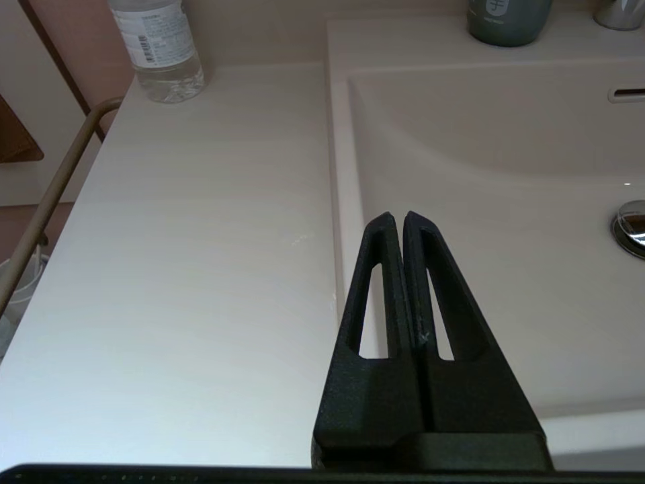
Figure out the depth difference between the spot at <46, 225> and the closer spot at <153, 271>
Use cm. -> 8.0 centimeters.
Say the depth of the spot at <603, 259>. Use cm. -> 38.5 centimeters.
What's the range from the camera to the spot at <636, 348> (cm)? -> 32.7 centimeters.
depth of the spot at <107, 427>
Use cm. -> 26.7 centimeters.
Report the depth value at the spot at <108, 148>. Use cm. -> 43.6 centimeters.
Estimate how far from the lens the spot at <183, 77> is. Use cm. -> 47.0 centimeters.
